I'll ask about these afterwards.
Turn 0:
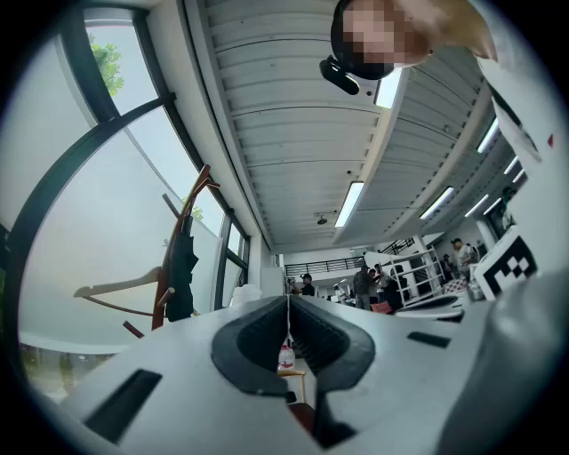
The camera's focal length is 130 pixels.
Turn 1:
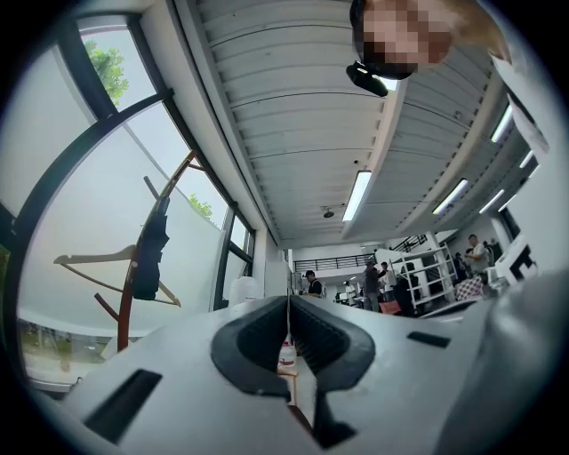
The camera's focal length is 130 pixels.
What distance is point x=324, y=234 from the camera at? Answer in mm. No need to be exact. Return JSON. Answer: {"answer_mm": 3761}
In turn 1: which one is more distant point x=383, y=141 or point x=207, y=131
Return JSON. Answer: {"answer": "point x=383, y=141"}
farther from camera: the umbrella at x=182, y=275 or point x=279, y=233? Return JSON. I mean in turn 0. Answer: {"answer": "point x=279, y=233"}
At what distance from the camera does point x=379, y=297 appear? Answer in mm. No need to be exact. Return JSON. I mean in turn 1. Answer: {"answer_mm": 2934}
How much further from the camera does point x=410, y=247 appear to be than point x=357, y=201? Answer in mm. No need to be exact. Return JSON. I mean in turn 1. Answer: {"answer_mm": 1528}
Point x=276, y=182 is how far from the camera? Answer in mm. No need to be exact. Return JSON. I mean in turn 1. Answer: {"answer_mm": 2152}
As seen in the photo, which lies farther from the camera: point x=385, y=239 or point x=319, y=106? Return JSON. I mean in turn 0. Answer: {"answer": "point x=385, y=239"}
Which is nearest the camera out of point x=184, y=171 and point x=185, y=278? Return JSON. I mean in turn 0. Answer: {"answer": "point x=185, y=278"}
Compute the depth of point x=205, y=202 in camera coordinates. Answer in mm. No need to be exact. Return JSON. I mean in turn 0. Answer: {"answer_mm": 1524}
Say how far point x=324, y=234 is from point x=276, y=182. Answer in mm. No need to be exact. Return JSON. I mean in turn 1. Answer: {"answer_mm": 2238}
